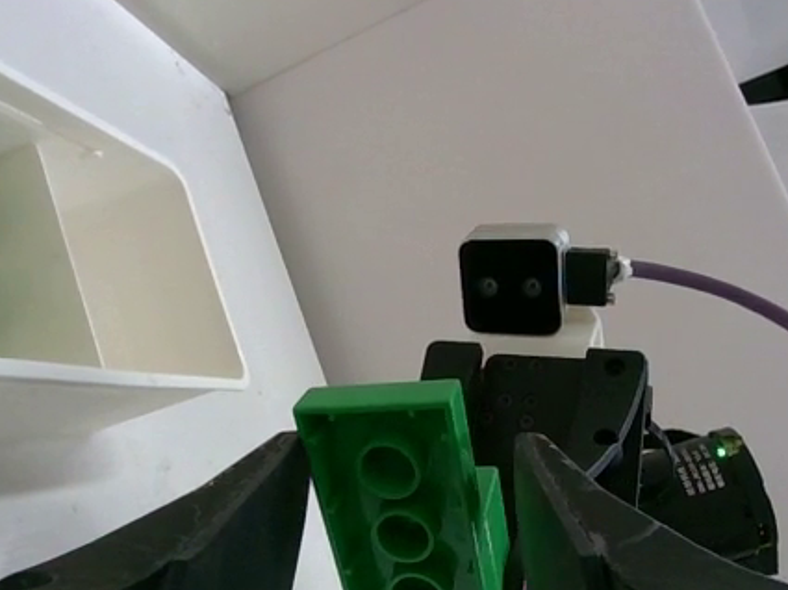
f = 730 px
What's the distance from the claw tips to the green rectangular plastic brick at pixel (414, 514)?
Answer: About 14 mm.
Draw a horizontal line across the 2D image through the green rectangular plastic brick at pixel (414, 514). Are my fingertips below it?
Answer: No.
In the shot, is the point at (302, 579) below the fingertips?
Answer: Yes.
